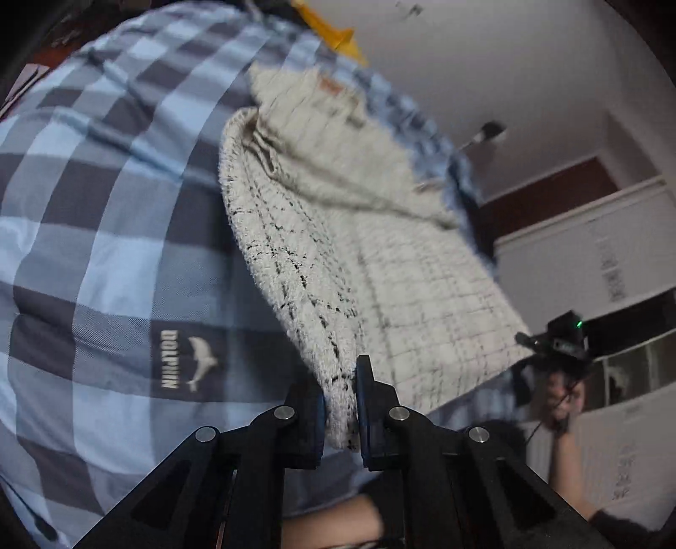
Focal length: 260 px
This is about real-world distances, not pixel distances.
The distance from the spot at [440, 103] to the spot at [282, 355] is 2.337 meters.
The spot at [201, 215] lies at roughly 0.242 meters from the camera.
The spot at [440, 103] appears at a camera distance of 1.649 meters.
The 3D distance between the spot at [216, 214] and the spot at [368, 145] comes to 0.390 meters.
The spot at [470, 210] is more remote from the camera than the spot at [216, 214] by 0.690 meters.
